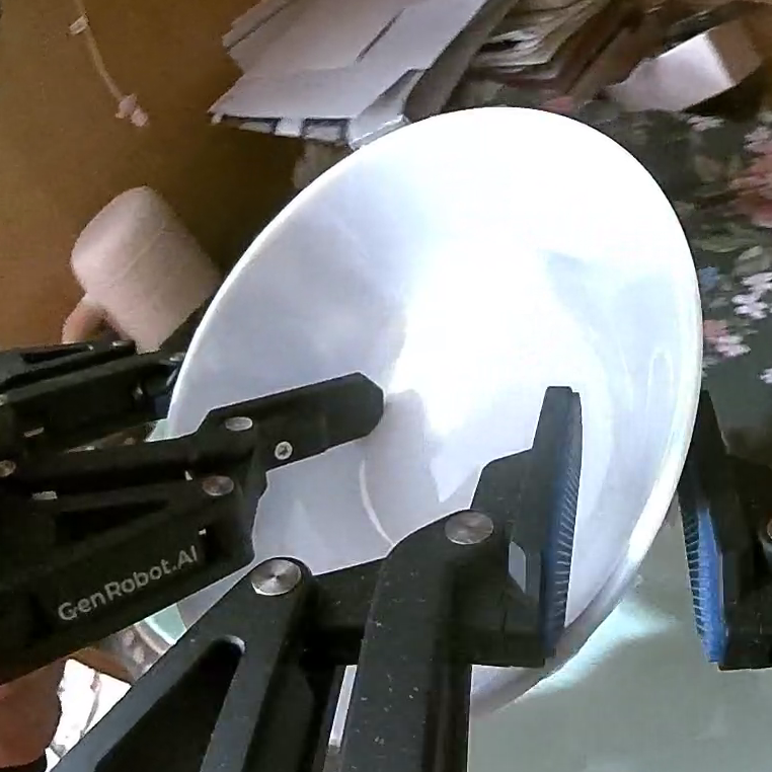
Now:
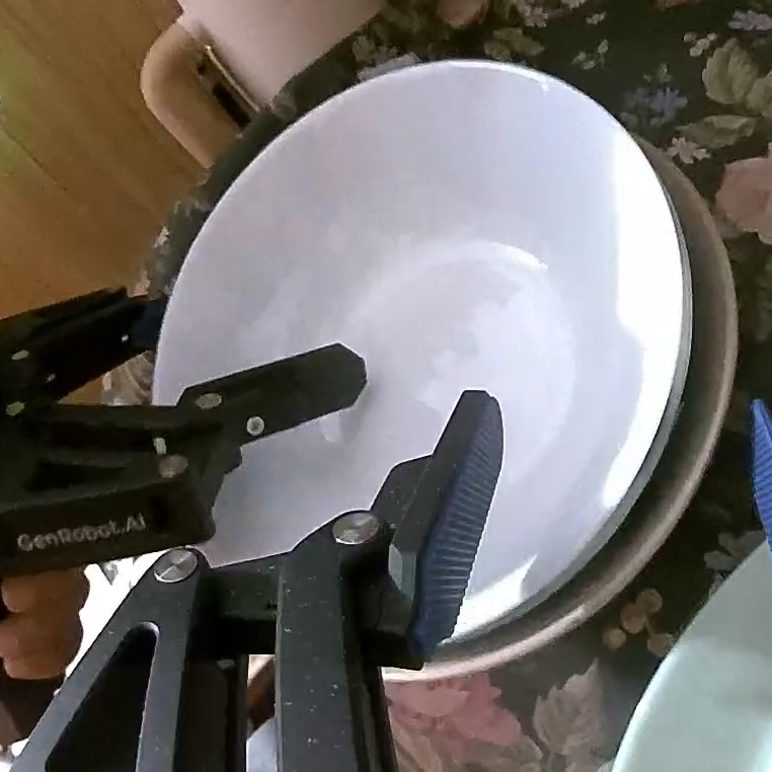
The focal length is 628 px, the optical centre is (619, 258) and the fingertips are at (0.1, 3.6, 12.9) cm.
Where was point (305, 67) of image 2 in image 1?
[174, 330]
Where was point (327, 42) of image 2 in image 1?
[188, 310]
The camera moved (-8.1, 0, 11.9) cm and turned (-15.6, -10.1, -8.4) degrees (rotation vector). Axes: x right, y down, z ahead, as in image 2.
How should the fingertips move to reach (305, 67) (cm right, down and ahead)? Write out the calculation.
Match in image 1: (174, 330)
Lens distortion: too large to triangulate
Depth by eye ≈ 24.0 cm
Right of the camera ≈ -13.7 cm
Down from the camera ≈ -8.3 cm
From the fingertips = (right, down, depth) − fingertips = (-13.7, -8.3, 24.0) − (0.1, 3.6, 12.9) = (-13.8, -11.9, 11.1) cm
Between the fingers? no
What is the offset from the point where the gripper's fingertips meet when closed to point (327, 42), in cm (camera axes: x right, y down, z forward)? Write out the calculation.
Match in image 1: (188, 310)
Lens distortion: too large to triangulate
Depth by eye ≈ 24.0 cm
Right of the camera ≈ -12.6 cm
Down from the camera ≈ -9.4 cm
From the fingertips = (right, down, depth) − fingertips = (-12.6, -9.4, 24.0) − (0.1, 3.6, 12.9) = (-12.7, -13.0, 11.1) cm
Between the fingers? no
